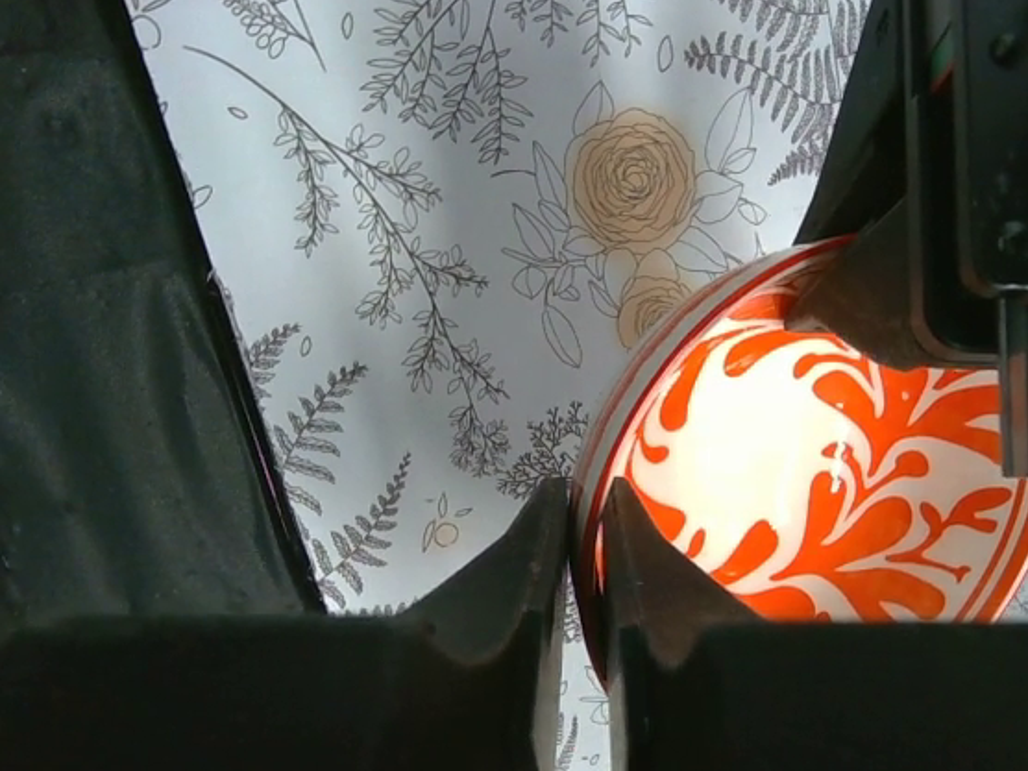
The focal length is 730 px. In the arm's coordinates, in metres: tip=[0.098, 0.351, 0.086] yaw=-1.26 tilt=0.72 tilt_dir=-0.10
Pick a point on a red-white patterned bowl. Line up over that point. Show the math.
Red-white patterned bowl: at (832, 483)
Going straight down, the gripper lands at: (509, 416)
Offset right in the picture ≈ 0.071 m
Offset up in the picture ≈ -0.010 m
Picture right, in the arm's axes = (cos(yaw), sin(yaw)) = (cos(-1.26), sin(-1.26)) = (0.306, -0.952)
Picture up, in the arm's axes = (-sin(yaw), cos(yaw)) = (0.952, 0.306)
Move = offset right * picture right + offset up * picture up = 0.071 * (0.306, -0.952) + (-0.010) * (0.952, 0.306) = (0.012, -0.071) m
Goal = tip + move = (0.098, 0.351) + (0.012, -0.071) = (0.110, 0.280) m
Distance to move = sqrt(0.012^2 + (-0.071)^2) = 0.072 m
Lined up before moving (within 0.02 m)? 0.072 >= 0.02, so no
